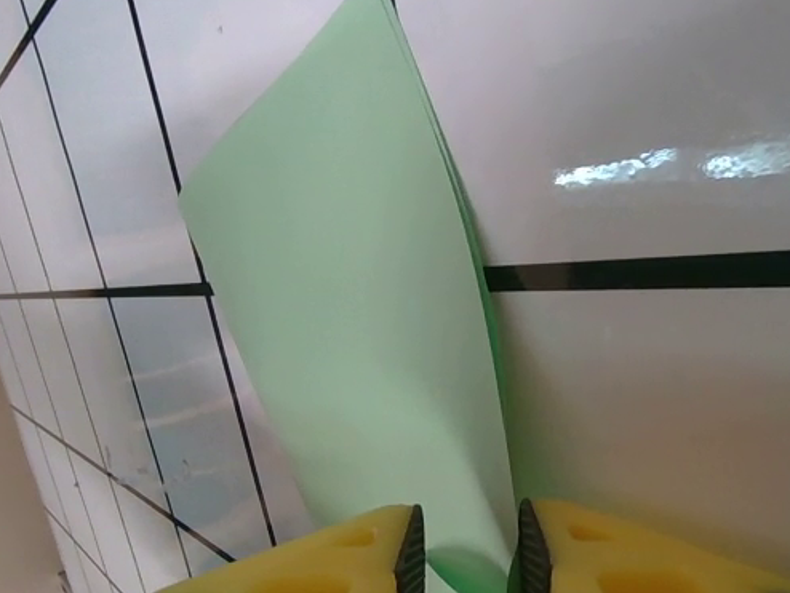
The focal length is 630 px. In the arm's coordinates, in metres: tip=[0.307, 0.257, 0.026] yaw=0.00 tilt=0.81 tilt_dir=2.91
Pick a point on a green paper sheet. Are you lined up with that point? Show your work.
Green paper sheet: pixel (325, 214)
Going straight down, the gripper lands at: (531, 497)
Offset right in the picture ≈ -0.051 m
Offset up in the picture ≈ 0.041 m
Picture right, in the arm's axes = (cos(yaw), sin(yaw)) = (cos(0.00), sin(0.00)) = (1.000, 0.000)
Picture up, in the arm's axes = (-sin(yaw), cos(yaw)) = (0.000, 1.000)
Move = offset right × picture right + offset up × picture up = -0.051 × (1.000, 0.000) + 0.041 × (0.000, 1.000) = (-0.051, 0.041) m
Target = tip + move = (0.307, 0.257) + (-0.051, 0.041) = (0.256, 0.298) m
Length of the move = √((-0.051)² + 0.041²) = 0.065 m
Lined up (within 0.02 m)? 0.065 ≥ 0.02, so no
